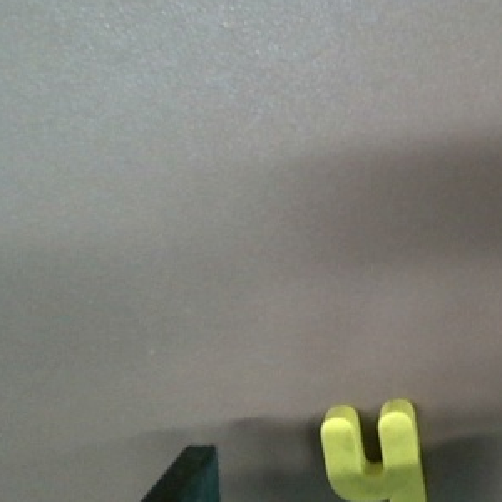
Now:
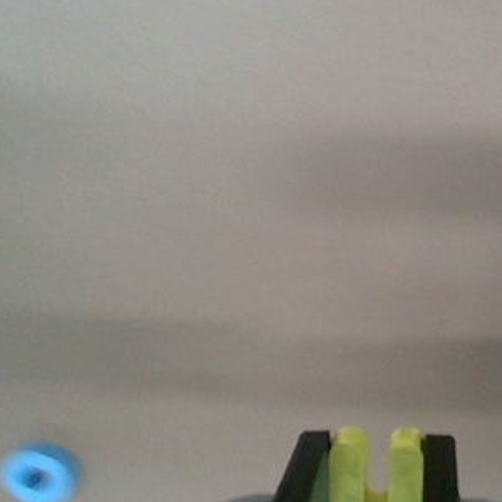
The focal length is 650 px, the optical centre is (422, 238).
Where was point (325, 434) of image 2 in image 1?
on the gripper
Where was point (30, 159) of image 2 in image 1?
out of view
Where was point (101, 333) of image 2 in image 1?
out of view
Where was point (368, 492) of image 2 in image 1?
moved
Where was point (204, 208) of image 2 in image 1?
out of view
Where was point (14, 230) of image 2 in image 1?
out of view
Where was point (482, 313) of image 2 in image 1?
out of view
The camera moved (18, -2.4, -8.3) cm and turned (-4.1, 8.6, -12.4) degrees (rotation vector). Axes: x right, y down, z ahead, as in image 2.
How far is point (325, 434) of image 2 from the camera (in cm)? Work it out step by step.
Match in image 1: it moves with the camera, so can't triangulate
Depth by eye ≈ 15.7 cm
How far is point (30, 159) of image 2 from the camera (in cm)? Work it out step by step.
Match in image 1: out of view, so can't triangulate
Depth by eye ≈ 23.1 cm
